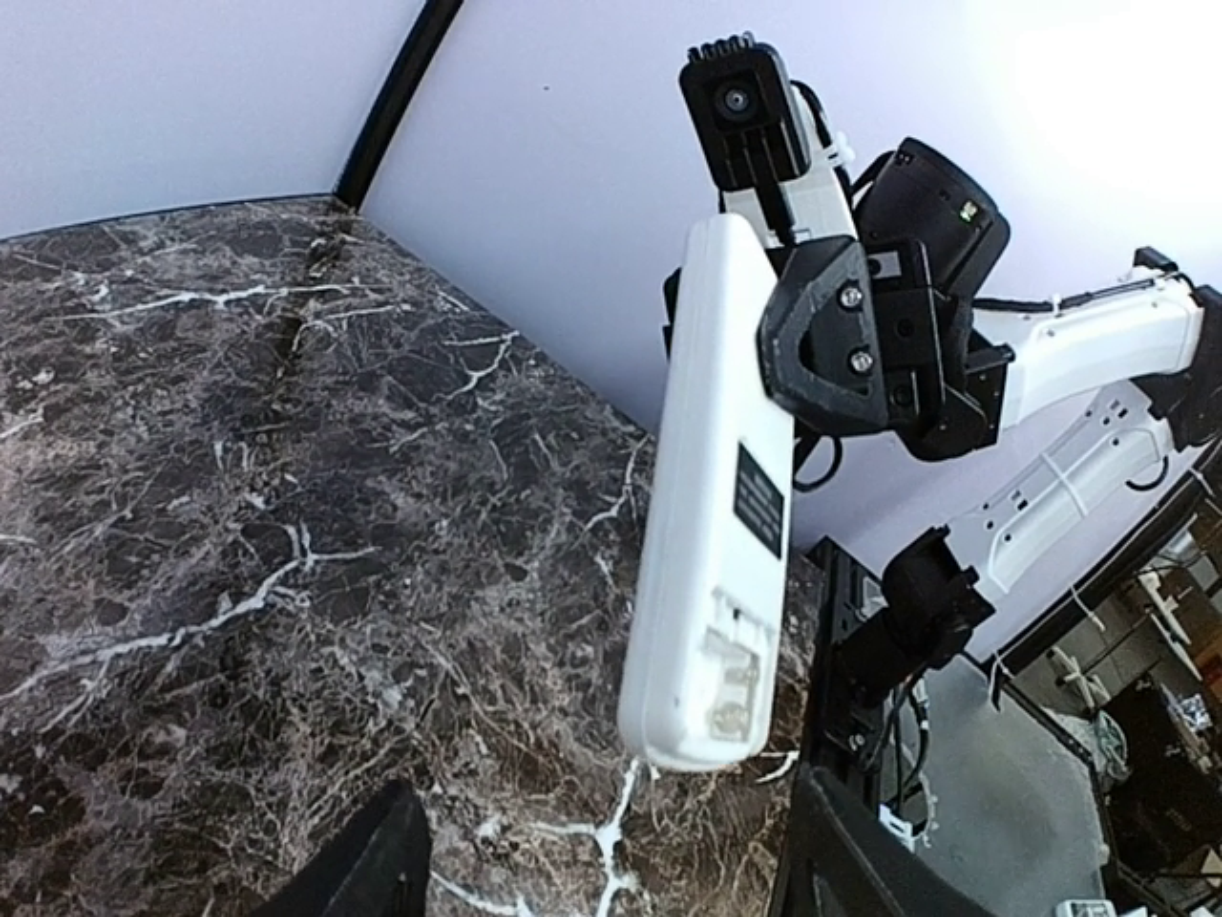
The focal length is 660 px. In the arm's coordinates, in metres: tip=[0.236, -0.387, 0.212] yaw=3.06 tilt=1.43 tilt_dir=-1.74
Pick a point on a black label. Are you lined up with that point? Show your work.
Black label: at (757, 497)
Spot straight below the gripper: below the image
Error right in the image ≈ 0.025 m
Error up in the image ≈ 0.068 m
Image right, in the arm's axes = (cos(yaw), sin(yaw)) = (cos(3.06), sin(3.06)) = (-0.997, 0.082)
Image up, in the arm's axes = (-sin(yaw), cos(yaw)) = (-0.082, -0.997)
Move = error right × image right + error up × image up = 0.025 × (-0.997, 0.082) + 0.068 × (-0.082, -0.997) = (-0.031, -0.066) m
Target = tip + move = (0.236, -0.387) + (-0.031, -0.066) = (0.205, -0.453) m
Distance to move = √((-0.031)² + (-0.066)²) = 0.073 m
Lined up (within 0.02 m)? 0.073 ≥ 0.02, so no
